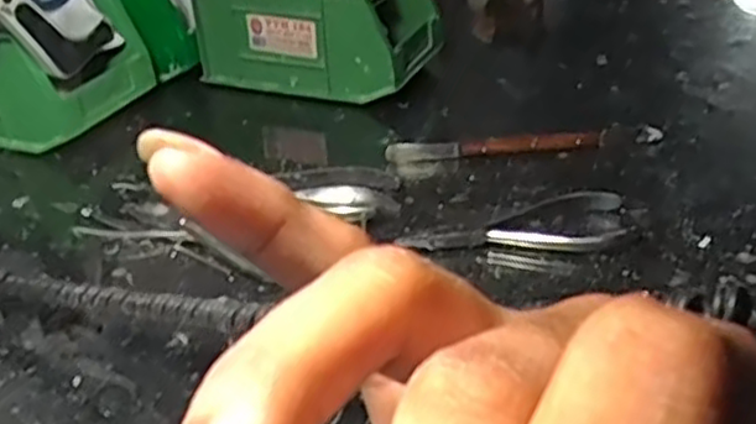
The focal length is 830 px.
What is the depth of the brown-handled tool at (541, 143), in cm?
52.8
